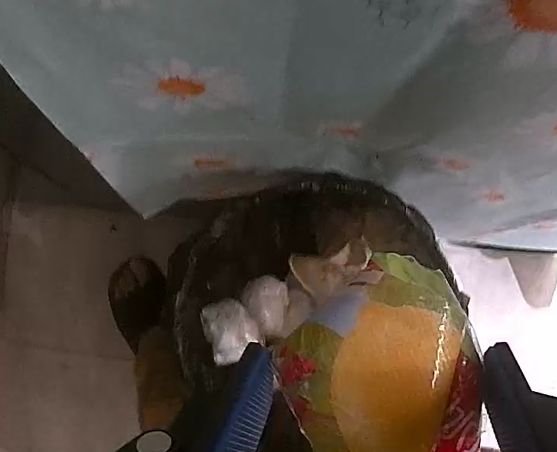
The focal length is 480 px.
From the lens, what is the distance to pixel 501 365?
95mm

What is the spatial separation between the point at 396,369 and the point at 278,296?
1.142 feet

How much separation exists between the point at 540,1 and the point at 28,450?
3.428ft

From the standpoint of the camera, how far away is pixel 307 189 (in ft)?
1.244

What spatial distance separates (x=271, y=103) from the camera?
0.224 metres

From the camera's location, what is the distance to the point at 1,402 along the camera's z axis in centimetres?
79.4

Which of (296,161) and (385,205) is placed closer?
(296,161)

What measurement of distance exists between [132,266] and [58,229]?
0.558 feet

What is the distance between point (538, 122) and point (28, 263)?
35.17 inches

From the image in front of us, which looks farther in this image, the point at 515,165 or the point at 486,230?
the point at 486,230

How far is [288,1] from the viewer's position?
13.2cm

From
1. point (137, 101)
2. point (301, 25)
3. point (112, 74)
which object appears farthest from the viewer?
point (137, 101)

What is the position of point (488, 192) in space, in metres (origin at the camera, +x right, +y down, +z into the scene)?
(0.153, -0.025, 0.325)

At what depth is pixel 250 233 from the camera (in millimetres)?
402

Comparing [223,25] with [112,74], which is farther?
[112,74]

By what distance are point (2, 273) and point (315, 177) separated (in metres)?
0.738

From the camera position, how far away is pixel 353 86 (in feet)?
0.632

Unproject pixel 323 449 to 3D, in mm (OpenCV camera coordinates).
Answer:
(9, 53, 104)

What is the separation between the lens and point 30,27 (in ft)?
0.467

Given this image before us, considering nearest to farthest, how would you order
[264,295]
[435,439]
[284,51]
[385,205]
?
1. [435,439]
2. [284,51]
3. [385,205]
4. [264,295]

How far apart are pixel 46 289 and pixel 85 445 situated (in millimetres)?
309

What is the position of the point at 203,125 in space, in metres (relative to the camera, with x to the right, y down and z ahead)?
(-0.043, -0.056, 0.261)

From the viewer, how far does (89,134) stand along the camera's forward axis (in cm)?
25.7
